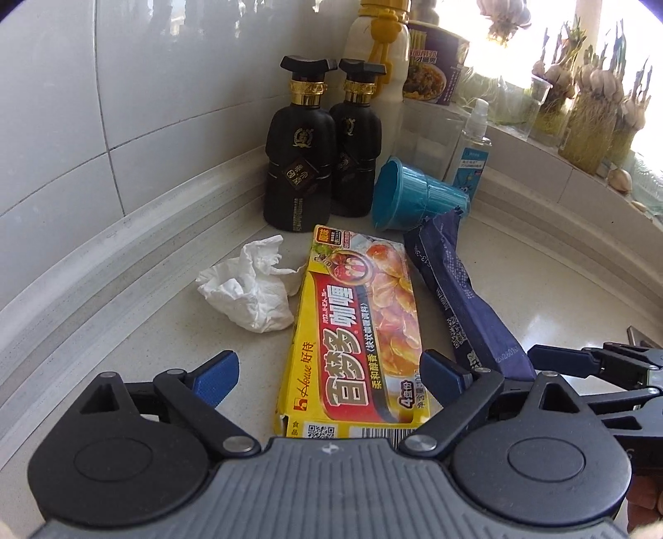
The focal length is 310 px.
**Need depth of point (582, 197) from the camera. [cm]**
26 centimetres.

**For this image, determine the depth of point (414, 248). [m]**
0.23 metres.

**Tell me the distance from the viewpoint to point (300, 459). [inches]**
2 inches.

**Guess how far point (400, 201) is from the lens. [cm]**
23 centimetres.

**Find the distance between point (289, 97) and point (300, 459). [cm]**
29 centimetres.

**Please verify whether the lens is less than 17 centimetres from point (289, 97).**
No.

